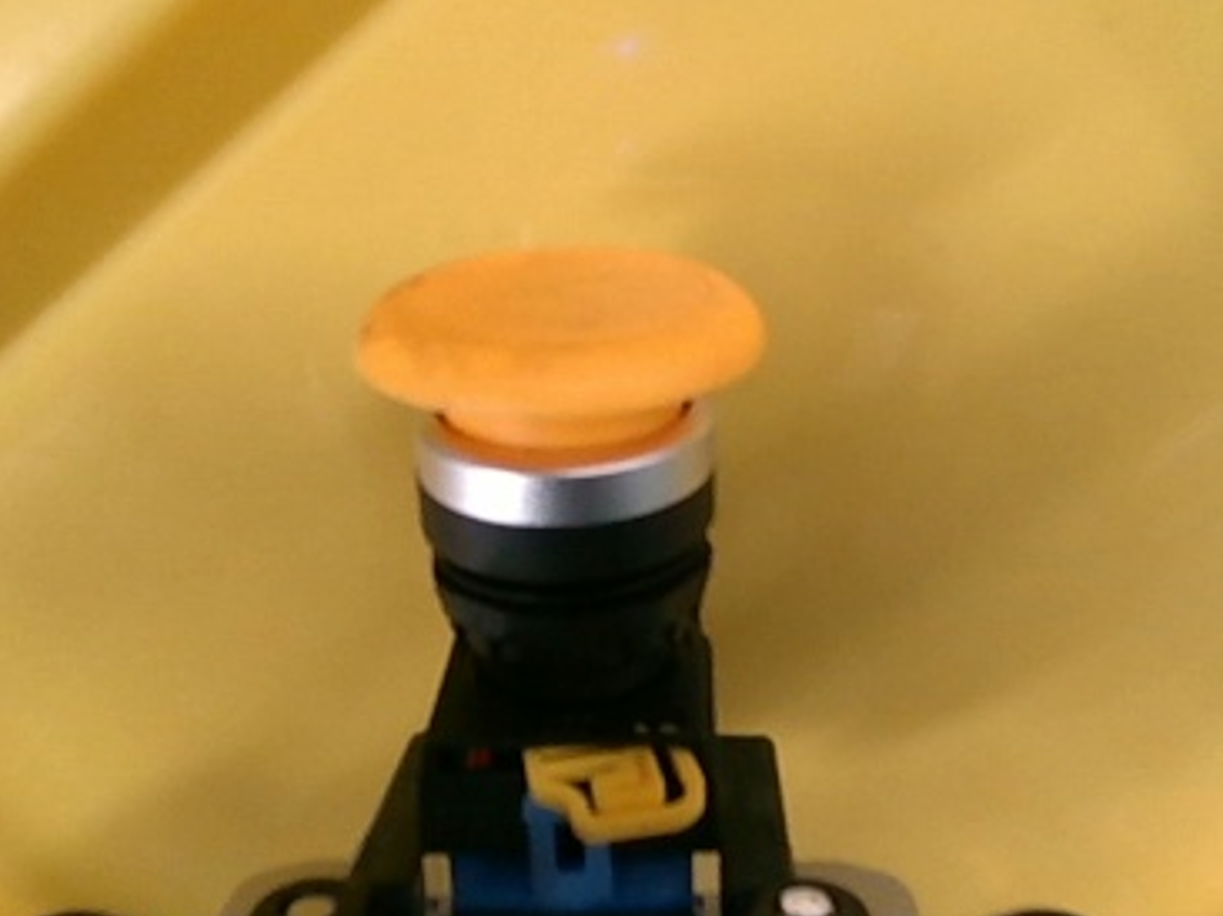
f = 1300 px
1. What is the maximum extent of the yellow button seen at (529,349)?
Approx. 3.5 cm
